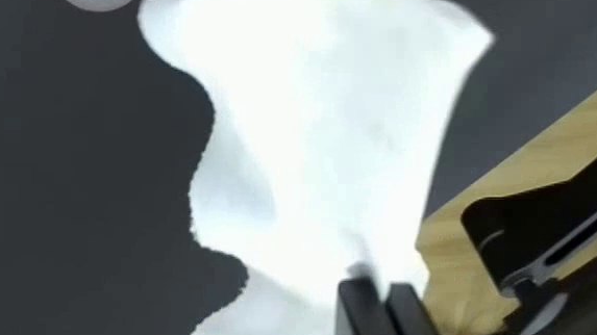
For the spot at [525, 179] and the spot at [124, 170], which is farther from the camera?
The spot at [525, 179].
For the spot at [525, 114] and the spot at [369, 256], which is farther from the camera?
The spot at [525, 114].
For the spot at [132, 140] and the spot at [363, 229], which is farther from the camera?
The spot at [132, 140].
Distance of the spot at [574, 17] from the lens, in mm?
546 millimeters.
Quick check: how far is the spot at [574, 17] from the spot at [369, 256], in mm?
427 millimeters.
